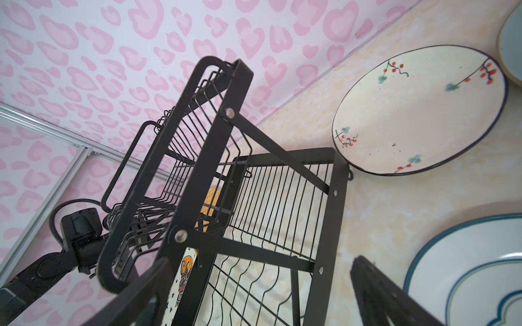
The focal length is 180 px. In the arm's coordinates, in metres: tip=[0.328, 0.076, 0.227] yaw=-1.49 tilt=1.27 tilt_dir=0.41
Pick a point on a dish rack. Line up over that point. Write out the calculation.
Dish rack: pixel (251, 208)
Where the gripper would land: (390, 292)
Offset right in the picture ~ -0.239 m
Offset up in the picture ~ 0.177 m
Picture right, in the arm's axes = (cos(yaw), sin(yaw)) = (cos(-1.49), sin(-1.49)) = (0.081, -0.997)
Picture up, in the arm's axes = (-sin(yaw), cos(yaw)) = (0.997, 0.081)
Move = offset right * picture right + offset up * picture up = -0.239 * (0.081, -0.997) + 0.177 * (0.997, 0.081) = (0.157, 0.253) m
Target = tip + move = (0.328, 0.076) + (0.157, 0.253) = (0.485, 0.329) m
Length of the move = sqrt(0.157**2 + 0.253**2) = 0.298 m
Lined up before moving (within 0.02 m)? 0.298 >= 0.02, so no
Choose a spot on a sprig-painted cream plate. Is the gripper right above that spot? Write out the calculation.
Sprig-painted cream plate: pixel (423, 106)
Where the gripper would land: (390, 292)
Offset right in the picture ~ 0.128 m
Offset up in the picture ~ 0.202 m
Picture right, in the arm's axes = (cos(yaw), sin(yaw)) = (cos(-1.49), sin(-1.49)) = (0.081, -0.997)
Picture up, in the arm's axes = (-sin(yaw), cos(yaw)) = (0.997, 0.081)
Move = offset right * picture right + offset up * picture up = 0.128 * (0.081, -0.997) + 0.202 * (0.997, 0.081) = (0.212, -0.111) m
Target = tip + move = (0.328, 0.076) + (0.212, -0.111) = (0.540, -0.035) m
Length of the move = sqrt(0.212**2 + (-0.111)**2) = 0.239 m
Lined up (within 0.02 m)? 0.239 >= 0.02, so no
